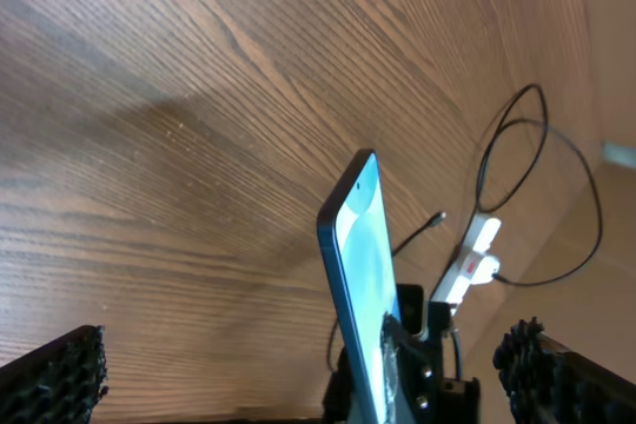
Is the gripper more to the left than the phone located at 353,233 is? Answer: yep
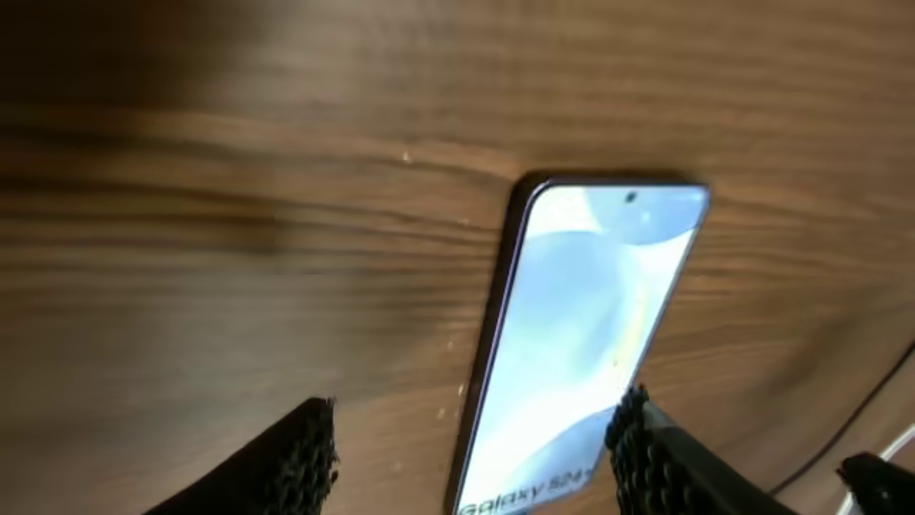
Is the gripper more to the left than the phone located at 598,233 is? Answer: yep
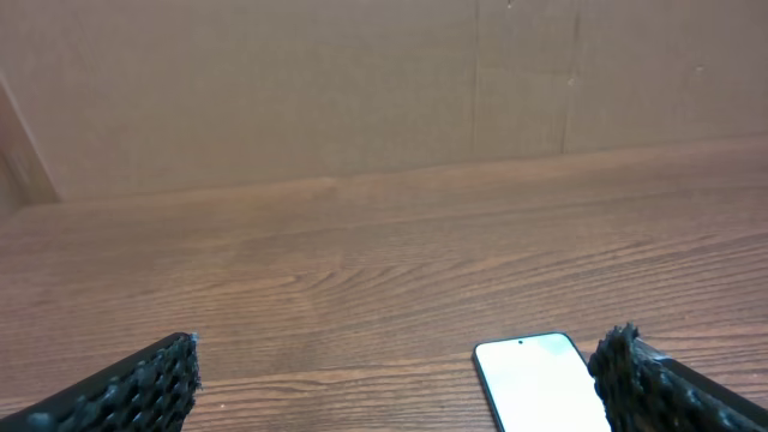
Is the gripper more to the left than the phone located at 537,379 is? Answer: yep
